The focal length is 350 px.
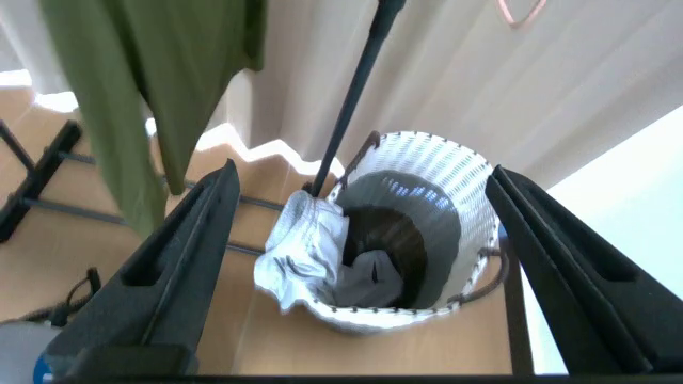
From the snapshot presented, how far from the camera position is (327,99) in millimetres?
934

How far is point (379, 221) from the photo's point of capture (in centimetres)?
103.0

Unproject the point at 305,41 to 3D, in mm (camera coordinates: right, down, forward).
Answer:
(-76, -351, 795)

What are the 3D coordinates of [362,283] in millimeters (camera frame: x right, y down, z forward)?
(67, 253, 980)

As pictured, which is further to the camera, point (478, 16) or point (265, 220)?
point (265, 220)

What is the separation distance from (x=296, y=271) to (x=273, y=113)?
0.560 metres

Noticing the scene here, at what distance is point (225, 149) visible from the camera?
3.509 feet

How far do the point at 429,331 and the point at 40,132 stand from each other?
3.997ft

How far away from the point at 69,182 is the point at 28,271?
0.762ft

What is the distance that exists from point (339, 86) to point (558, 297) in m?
0.833

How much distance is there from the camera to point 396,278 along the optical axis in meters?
1.033

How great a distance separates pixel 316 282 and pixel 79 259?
63.8cm

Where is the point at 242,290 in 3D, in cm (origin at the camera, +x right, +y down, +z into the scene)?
(-25.9, 26.3, 93.5)

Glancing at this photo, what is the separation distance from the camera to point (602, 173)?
916 millimetres

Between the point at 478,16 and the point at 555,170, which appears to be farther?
the point at 555,170

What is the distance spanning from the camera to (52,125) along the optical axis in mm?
941

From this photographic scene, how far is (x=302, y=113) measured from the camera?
0.988m

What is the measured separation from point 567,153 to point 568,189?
119mm

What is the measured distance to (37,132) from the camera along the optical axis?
3.025 feet

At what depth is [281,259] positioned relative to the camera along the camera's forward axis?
1.975 feet
